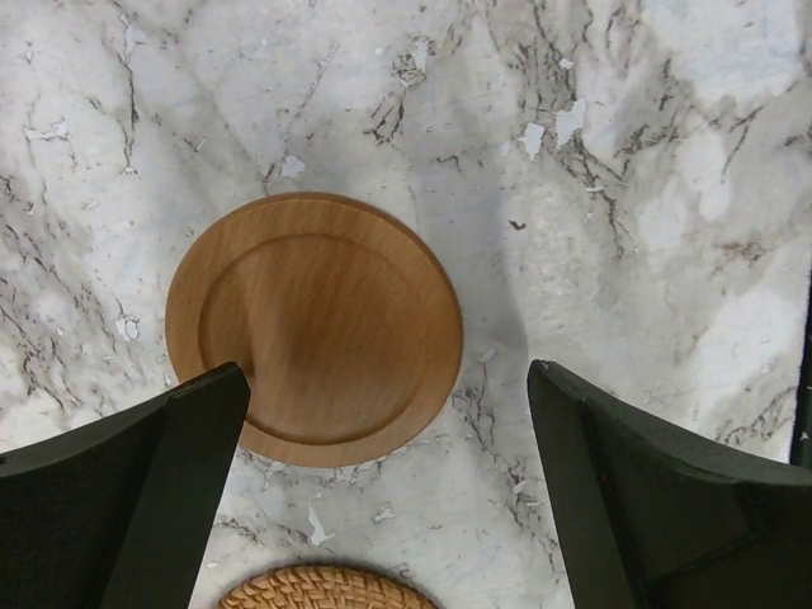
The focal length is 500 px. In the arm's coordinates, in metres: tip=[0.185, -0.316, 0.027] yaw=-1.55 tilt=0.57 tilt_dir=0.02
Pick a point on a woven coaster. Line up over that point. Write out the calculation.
Woven coaster: pixel (306, 586)
Going straight down, the gripper lands at: (387, 365)
Error right in the picture ~ -0.032 m
Error up in the picture ~ -0.093 m
Picture right, in the arm's axes = (cos(yaw), sin(yaw)) = (cos(-1.55), sin(-1.55)) = (0.021, -1.000)
Picture up, in the arm's axes = (-sin(yaw), cos(yaw)) = (1.000, 0.021)
Move = error right * picture right + error up * picture up = -0.032 * (0.021, -1.000) + (-0.093) * (1.000, 0.021) = (-0.094, 0.030) m
Target = tip + move = (0.185, -0.316) + (-0.094, 0.030) = (0.091, -0.286) m
Distance to move = sqrt((-0.094)**2 + 0.030**2) = 0.099 m
Lined up to begin with (within 0.02 m)? 0.099 >= 0.02, so no
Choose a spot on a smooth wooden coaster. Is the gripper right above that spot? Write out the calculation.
Smooth wooden coaster: pixel (308, 288)
Going straight down, the gripper lands at: (387, 365)
Error right in the picture ~ -0.022 m
Error up in the picture ~ 0.025 m
Picture right, in the arm's axes = (cos(yaw), sin(yaw)) = (cos(-1.55), sin(-1.55)) = (0.021, -1.000)
Picture up, in the arm's axes = (-sin(yaw), cos(yaw)) = (1.000, 0.021)
Move = error right * picture right + error up * picture up = -0.022 * (0.021, -1.000) + 0.025 * (1.000, 0.021) = (0.025, 0.023) m
Target = tip + move = (0.185, -0.316) + (0.025, 0.023) = (0.210, -0.293) m
Distance to move = sqrt(0.025**2 + 0.023**2) = 0.034 m
Lined up (within 0.02 m)? 0.034 >= 0.02, so no
